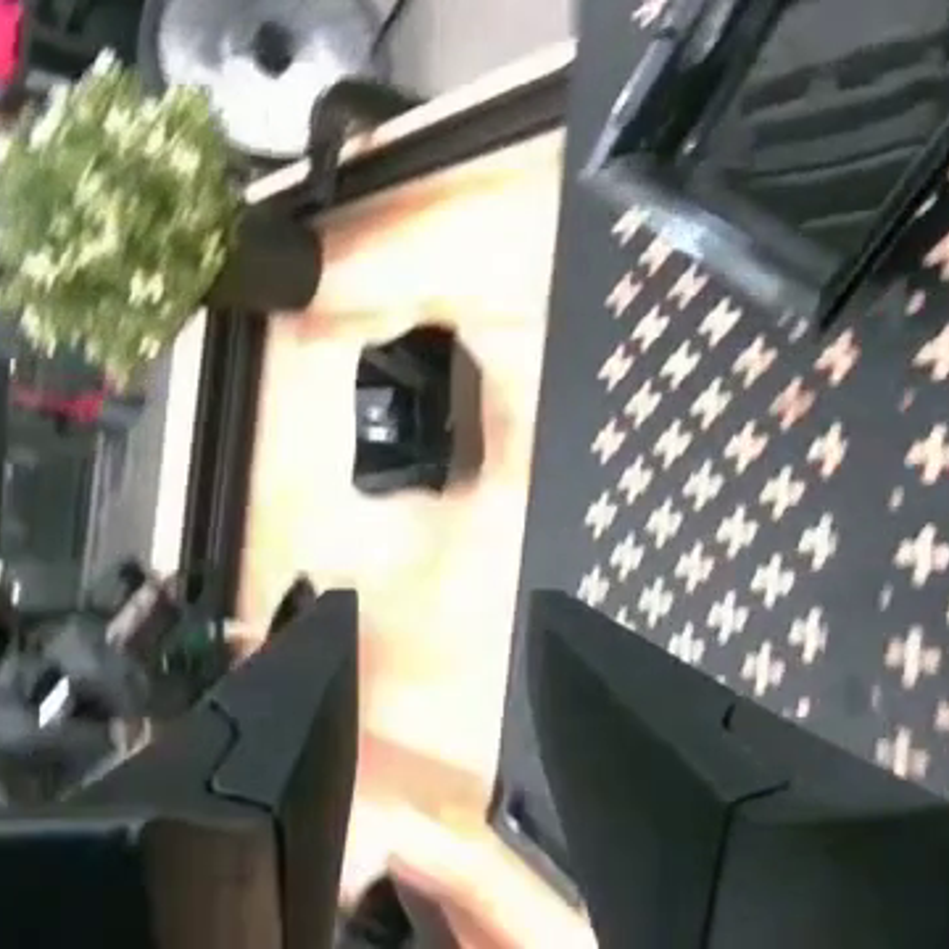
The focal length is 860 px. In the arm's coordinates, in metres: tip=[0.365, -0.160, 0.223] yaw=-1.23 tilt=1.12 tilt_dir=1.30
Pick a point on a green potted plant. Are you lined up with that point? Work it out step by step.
Green potted plant: at (125, 238)
Going straight down, the gripper lands at: (806, 626)
Error right in the picture ~ -0.365 m
Error up in the picture ~ 0.216 m
Picture right, in the arm's axes = (cos(yaw), sin(yaw)) = (cos(-1.23), sin(-1.23)) = (0.334, -0.942)
Picture up, in the arm's axes = (-sin(yaw), cos(yaw)) = (0.942, 0.334)
Move = error right * picture right + error up * picture up = -0.365 * (0.334, -0.942) + 0.216 * (0.942, 0.334) = (0.082, 0.416) m
Target = tip + move = (0.365, -0.160) + (0.082, 0.416) = (0.447, 0.256) m
Length of the move = sqrt(0.082**2 + 0.416**2) = 0.424 m
Lined up (within 0.02 m)? 0.424 >= 0.02, so no
